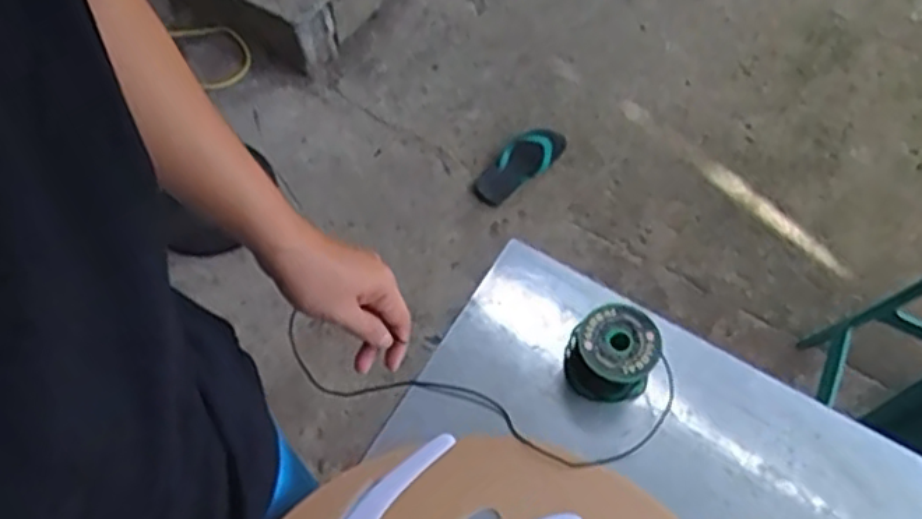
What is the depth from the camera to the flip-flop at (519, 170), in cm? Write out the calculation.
Edges: (479, 199), (556, 132)
Actual size across the line of sight ≈ 21.5 cm
Size in the image = √((556 - 479)² + (199 - 132)²) = 102 px
Focal length ≈ 820 px
Depth = focal length × actual size / size in the image = 820 × 21.5 / 102 = 172.8 cm
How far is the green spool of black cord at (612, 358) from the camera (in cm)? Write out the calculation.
Edges: (612, 302), (612, 402)
Actual size across the line of sight ≈ 8.8 cm
Size in the image = 402 - 302 = 100 px
Depth = focal length × actual size / size in the image = 820 × 8.8 / 100 = 72.2 cm
